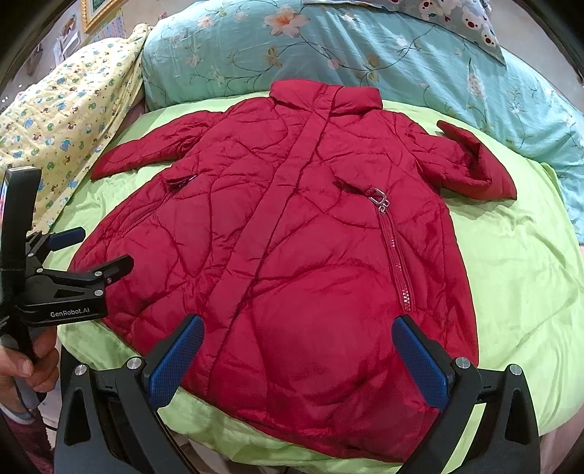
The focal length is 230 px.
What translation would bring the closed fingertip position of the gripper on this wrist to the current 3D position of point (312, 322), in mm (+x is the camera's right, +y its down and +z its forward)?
(13, 24, 51)

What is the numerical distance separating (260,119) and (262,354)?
1.433 ft

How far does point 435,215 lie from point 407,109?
39.5cm

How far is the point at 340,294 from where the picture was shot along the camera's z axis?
0.644ft

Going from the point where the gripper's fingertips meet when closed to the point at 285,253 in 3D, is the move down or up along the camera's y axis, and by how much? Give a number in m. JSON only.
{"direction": "up", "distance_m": 0.033}

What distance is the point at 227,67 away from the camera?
47.1 cm

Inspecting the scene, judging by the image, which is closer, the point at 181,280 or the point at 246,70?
the point at 181,280

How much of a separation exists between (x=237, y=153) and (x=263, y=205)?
5.50 inches

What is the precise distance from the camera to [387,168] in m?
0.315

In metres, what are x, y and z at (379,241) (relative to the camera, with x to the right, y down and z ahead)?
(0.096, -0.010, 0.245)

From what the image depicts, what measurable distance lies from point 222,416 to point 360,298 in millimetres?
191

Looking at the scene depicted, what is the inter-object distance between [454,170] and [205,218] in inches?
15.44

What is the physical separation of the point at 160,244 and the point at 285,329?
195 mm

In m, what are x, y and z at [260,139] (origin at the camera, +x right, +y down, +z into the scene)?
(-0.065, -0.206, 0.381)

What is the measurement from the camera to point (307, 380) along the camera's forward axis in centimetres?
15.4

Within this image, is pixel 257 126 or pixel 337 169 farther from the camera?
pixel 257 126

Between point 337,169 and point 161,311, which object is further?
point 337,169

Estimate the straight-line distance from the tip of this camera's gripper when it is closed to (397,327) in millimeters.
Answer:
58

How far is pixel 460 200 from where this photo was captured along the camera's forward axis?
0.305 metres

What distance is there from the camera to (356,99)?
408 mm

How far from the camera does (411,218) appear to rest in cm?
25.4

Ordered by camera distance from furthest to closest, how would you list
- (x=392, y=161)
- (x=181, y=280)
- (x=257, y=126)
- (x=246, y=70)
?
(x=246, y=70)
(x=257, y=126)
(x=392, y=161)
(x=181, y=280)

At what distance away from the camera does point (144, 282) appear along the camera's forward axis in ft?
0.721

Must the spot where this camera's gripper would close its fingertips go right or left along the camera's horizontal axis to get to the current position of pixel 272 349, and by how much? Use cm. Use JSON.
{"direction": "left", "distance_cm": 2.1}

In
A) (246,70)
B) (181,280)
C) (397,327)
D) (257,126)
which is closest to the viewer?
(397,327)

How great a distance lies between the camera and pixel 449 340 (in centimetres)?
14.4

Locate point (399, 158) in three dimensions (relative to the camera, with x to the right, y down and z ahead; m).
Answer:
(0.174, -0.154, 0.328)
